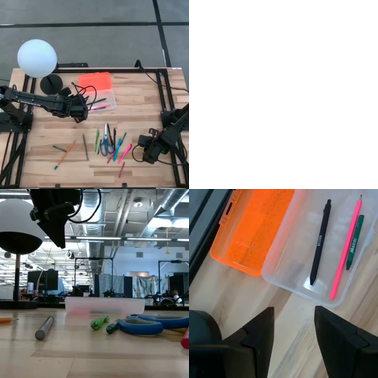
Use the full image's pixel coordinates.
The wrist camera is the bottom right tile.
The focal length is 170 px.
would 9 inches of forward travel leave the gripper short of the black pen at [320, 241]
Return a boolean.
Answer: False
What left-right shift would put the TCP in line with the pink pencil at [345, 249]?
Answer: Maybe 3.5 inches to the right.
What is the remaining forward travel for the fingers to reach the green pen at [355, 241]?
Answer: Roughly 6.6 inches.
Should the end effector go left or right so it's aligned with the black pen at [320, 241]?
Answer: Looks like right.
